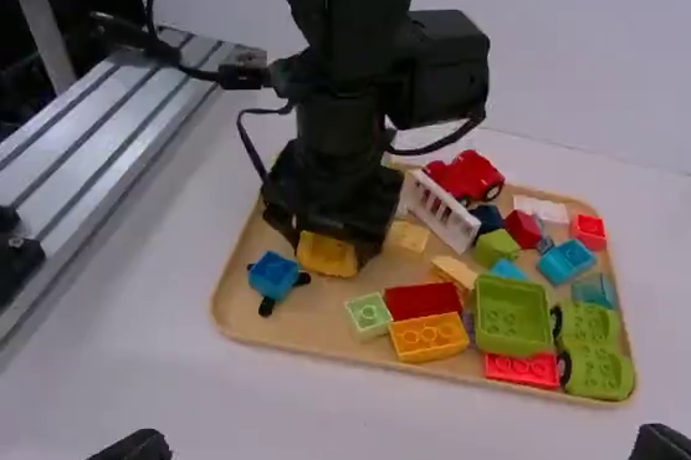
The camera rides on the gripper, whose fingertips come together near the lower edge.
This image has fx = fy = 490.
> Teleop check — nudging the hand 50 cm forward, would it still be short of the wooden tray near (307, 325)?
no
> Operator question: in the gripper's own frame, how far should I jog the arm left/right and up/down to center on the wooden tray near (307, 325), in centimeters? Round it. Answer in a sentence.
Move the gripper 8 cm to the left and 15 cm down.
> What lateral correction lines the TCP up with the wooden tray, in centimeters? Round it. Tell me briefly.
Around 8 cm to the left.
